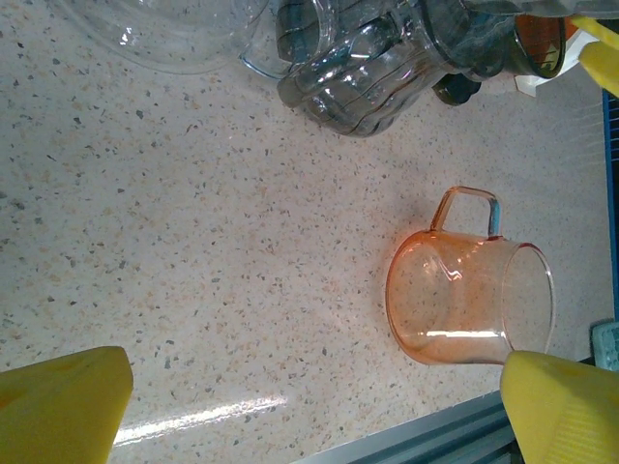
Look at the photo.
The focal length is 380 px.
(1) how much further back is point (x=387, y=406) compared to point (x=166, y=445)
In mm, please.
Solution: 94
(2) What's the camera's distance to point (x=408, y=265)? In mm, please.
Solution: 277
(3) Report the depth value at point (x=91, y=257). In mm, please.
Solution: 169
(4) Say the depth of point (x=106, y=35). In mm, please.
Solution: 178
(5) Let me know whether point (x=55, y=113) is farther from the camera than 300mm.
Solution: No
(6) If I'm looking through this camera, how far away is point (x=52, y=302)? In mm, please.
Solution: 160
